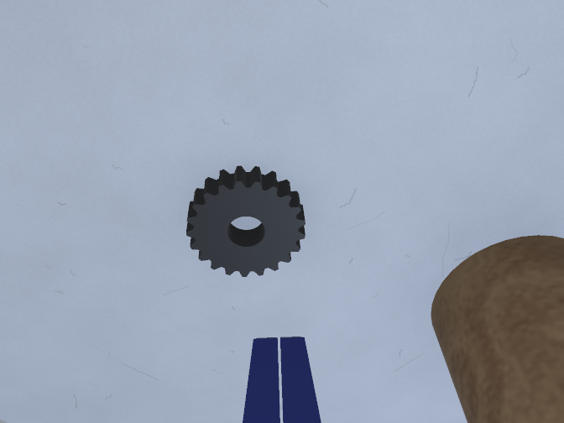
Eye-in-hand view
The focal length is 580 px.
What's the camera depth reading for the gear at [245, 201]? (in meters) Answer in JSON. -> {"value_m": 0.174}
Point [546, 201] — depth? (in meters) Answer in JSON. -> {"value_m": 0.191}
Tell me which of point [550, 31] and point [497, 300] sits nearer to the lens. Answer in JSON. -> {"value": "point [550, 31]"}
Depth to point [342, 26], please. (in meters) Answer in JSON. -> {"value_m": 0.155}
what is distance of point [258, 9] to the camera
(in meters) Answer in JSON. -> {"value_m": 0.151}
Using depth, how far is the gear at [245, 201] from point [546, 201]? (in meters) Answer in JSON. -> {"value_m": 0.099}
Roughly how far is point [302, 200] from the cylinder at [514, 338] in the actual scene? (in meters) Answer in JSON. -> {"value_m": 0.075}
